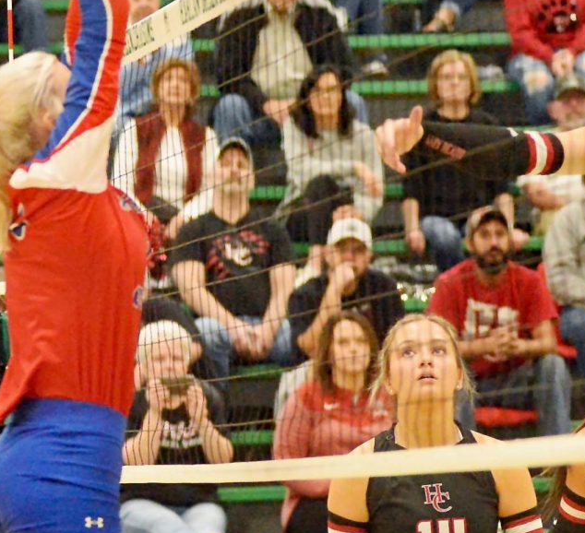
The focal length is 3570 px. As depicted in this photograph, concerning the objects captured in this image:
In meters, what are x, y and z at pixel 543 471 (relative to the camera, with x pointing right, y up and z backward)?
(1.16, -0.95, -16.49)

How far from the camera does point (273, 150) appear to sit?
1921 cm

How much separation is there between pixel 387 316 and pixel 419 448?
15.2 ft

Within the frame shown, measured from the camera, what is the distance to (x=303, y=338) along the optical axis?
15.9m

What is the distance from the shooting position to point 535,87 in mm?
18814

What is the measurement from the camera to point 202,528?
16783 mm

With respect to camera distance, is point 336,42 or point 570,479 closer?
point 570,479

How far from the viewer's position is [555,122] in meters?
18.3

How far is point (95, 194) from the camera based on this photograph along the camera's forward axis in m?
8.43

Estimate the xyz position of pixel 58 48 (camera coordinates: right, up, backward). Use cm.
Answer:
(-155, 145, -2370)

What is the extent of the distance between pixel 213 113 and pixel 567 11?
1.98 metres

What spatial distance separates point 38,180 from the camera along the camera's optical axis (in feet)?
27.2

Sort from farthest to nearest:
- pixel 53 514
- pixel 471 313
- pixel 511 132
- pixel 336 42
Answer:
pixel 336 42, pixel 471 313, pixel 511 132, pixel 53 514

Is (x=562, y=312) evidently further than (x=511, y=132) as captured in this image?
Yes

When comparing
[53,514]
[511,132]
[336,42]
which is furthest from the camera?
[336,42]

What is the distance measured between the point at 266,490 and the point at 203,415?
242 cm

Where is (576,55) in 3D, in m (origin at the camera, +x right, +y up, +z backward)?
(1.51, 1.12, -18.90)

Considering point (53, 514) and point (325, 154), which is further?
point (325, 154)

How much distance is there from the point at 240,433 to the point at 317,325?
39.1 inches

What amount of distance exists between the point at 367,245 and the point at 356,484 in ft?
16.6

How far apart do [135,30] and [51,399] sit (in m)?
3.86

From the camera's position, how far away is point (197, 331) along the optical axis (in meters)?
15.7

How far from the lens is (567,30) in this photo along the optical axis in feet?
62.2
